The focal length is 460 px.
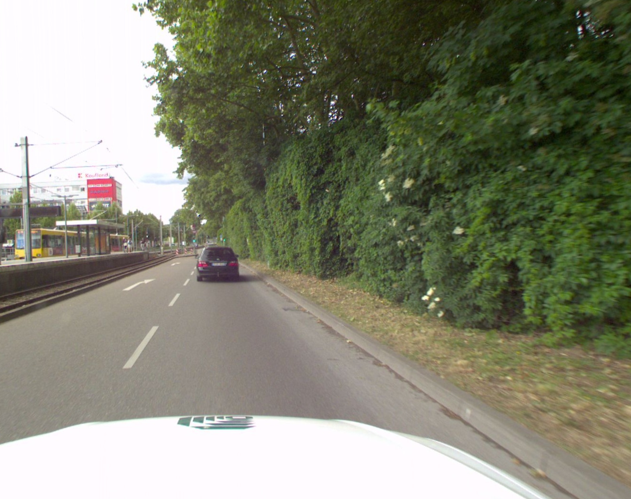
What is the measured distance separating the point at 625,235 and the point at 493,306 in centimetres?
171

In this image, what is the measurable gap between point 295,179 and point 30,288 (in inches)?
480

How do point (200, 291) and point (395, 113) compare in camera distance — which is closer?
point (395, 113)

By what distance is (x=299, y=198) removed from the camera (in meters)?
15.3

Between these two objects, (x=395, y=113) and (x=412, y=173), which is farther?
(x=412, y=173)

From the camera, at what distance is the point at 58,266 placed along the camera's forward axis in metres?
20.7

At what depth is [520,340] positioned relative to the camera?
21.6ft

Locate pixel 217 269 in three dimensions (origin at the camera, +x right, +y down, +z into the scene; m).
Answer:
(-3.93, 0.79, 17.85)

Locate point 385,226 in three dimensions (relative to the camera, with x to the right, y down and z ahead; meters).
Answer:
(1.14, -0.41, 8.71)

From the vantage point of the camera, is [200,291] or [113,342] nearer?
[113,342]

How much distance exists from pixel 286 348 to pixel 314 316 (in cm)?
303

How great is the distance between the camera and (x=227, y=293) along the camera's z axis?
14050 millimetres

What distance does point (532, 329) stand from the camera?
7038 millimetres

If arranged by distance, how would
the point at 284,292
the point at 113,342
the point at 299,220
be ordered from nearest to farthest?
the point at 113,342 → the point at 284,292 → the point at 299,220

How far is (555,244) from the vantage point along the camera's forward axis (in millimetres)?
6172

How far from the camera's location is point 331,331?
326 inches

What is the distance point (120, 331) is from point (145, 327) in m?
0.50

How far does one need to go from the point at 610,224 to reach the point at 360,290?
283 inches

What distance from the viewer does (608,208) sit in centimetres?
594

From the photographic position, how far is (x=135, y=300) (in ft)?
40.3

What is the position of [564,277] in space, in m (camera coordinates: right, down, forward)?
(2.67, 0.30, 5.98)

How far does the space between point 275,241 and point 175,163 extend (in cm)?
1533

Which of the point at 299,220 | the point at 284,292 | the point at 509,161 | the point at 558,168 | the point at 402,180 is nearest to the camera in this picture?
the point at 558,168
